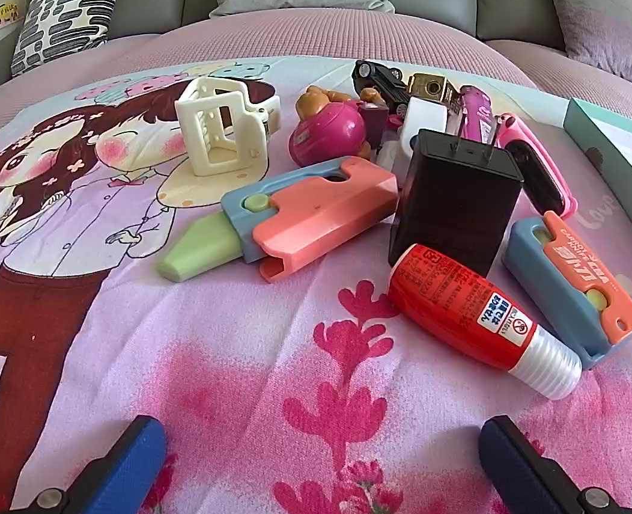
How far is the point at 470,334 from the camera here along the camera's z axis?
10.9 centimetres

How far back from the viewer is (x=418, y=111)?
161mm

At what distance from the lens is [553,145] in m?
0.23

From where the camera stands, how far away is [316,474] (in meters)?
0.09

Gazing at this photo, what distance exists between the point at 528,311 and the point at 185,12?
112.3cm

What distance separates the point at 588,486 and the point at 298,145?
19.2 centimetres

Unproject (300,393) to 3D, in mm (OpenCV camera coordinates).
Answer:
(-5, 41, 106)

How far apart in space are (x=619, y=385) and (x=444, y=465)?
8.4 cm

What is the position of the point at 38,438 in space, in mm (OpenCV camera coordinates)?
(-98, 58, 90)

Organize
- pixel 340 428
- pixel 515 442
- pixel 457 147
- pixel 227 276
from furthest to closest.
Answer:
pixel 227 276 → pixel 457 147 → pixel 340 428 → pixel 515 442

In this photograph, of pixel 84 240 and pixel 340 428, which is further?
pixel 84 240

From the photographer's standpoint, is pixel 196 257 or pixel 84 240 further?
pixel 84 240

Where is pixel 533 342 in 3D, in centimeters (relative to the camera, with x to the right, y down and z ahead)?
(7.0, 2.5, 10.2)

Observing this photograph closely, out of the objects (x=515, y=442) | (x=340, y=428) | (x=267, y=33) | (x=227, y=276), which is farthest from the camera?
(x=267, y=33)

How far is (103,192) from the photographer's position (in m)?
0.19

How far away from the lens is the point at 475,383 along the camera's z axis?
10.8 cm

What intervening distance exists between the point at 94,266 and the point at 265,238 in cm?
8.4

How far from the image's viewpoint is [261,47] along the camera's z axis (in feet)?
1.45

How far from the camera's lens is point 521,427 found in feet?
0.31

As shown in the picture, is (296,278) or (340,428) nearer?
(340,428)

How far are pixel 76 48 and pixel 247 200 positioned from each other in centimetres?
101.5

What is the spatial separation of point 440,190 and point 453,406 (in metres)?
0.07

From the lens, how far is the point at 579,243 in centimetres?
13.2
